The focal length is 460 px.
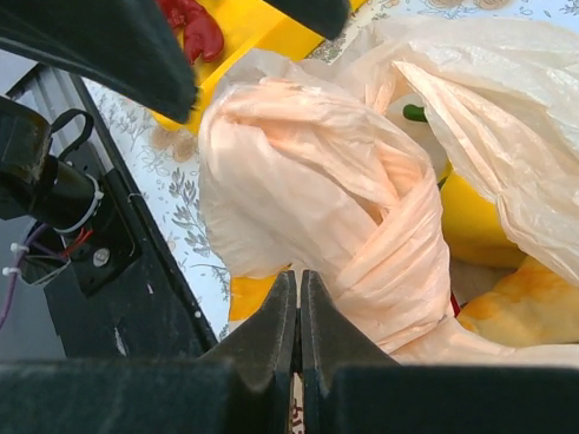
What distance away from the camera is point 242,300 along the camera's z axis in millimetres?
200

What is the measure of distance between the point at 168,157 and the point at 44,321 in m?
0.199

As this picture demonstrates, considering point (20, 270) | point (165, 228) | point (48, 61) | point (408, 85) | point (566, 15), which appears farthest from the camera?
point (20, 270)

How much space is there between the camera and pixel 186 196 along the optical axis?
1.423 ft

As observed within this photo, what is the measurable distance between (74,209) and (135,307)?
12.0 centimetres

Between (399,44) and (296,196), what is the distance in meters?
0.087

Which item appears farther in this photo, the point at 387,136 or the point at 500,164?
the point at 500,164

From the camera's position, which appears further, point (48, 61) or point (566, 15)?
point (566, 15)

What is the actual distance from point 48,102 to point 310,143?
1.990 feet

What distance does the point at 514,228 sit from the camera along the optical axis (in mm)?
157

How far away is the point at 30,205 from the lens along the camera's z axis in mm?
414

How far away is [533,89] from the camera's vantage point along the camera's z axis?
15.6 cm

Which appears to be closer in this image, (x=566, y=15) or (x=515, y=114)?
(x=515, y=114)

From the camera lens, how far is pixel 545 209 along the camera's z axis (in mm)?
156

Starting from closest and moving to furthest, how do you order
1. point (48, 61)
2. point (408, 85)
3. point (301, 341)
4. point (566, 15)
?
1. point (301, 341)
2. point (48, 61)
3. point (408, 85)
4. point (566, 15)

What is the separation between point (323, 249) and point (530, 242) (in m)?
0.073

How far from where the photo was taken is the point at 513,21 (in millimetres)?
178

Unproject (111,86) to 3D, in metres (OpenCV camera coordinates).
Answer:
(-0.046, -0.034, 0.122)

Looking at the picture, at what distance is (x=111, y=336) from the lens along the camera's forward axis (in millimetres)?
404

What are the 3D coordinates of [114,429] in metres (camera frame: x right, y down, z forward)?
(-0.012, 0.015, 0.032)

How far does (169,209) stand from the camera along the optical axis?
437mm

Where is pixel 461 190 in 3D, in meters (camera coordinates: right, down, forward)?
(0.088, -0.014, 0.234)

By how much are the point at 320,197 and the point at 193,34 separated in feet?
1.353
